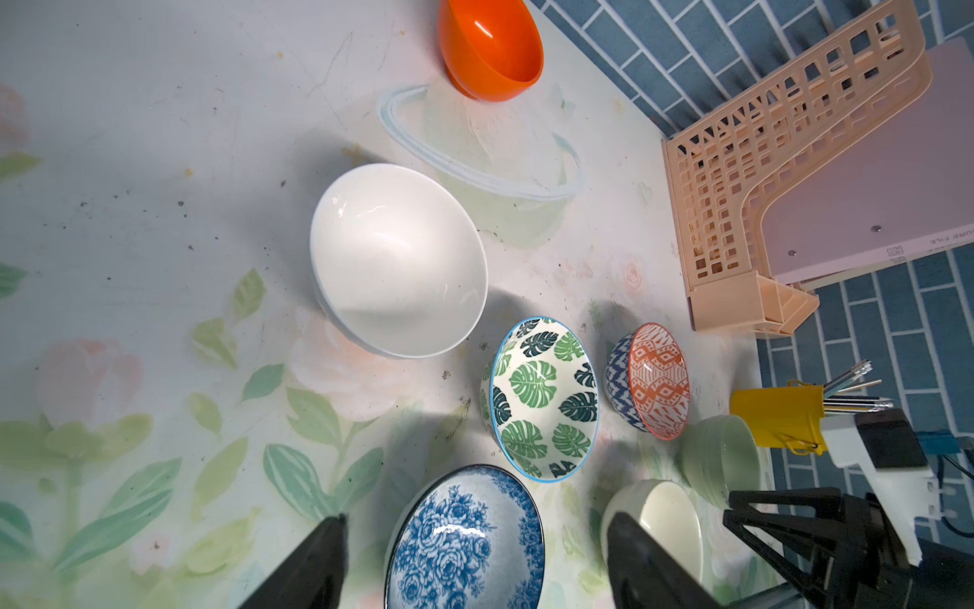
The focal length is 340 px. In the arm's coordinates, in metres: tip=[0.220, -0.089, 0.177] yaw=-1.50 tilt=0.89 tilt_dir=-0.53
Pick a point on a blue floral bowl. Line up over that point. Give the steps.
Blue floral bowl: at (467, 543)
Going straight down, the gripper lands at: (334, 455)
Offset right in the image ≈ 0.098 m
Offset up in the image ≈ -0.065 m
Image right, in the arm's axes = (cos(yaw), sin(yaw)) = (cos(-1.50), sin(-1.50)) = (0.071, -0.997)
Image up, in the arm's axes = (-sin(yaw), cos(yaw)) = (0.997, 0.071)
Move = offset right × image right + offset up × image up = 0.098 × (0.071, -0.997) + (-0.065) × (0.997, 0.071) = (-0.058, -0.102) m
Goal = tip + move = (0.220, -0.089) + (-0.058, -0.102) = (0.162, -0.191) m
Length of the move = √((-0.058)² + (-0.102)²) = 0.117 m
Lined up before the move (within 0.02 m)? 0.117 ≥ 0.02, so no
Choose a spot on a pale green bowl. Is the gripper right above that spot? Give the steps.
Pale green bowl: at (721, 458)
Going straight down, the gripper lands at: (334, 455)
Offset right in the image ≈ 0.425 m
Offset up in the image ≈ -0.028 m
Image right, in the arm's axes = (cos(yaw), sin(yaw)) = (cos(-1.50), sin(-1.50)) = (0.071, -0.997)
Image up, in the arm's axes = (-sin(yaw), cos(yaw)) = (0.997, 0.071)
Move = offset right × image right + offset up × image up = 0.425 × (0.071, -0.997) + (-0.028) × (0.997, 0.071) = (0.002, -0.426) m
Goal = tip + move = (0.220, -0.089) + (0.002, -0.426) = (0.222, -0.515) m
Length of the move = √(0.002² + (-0.426)²) = 0.426 m
Lined up (within 0.02 m)? 0.426 ≥ 0.02, so no
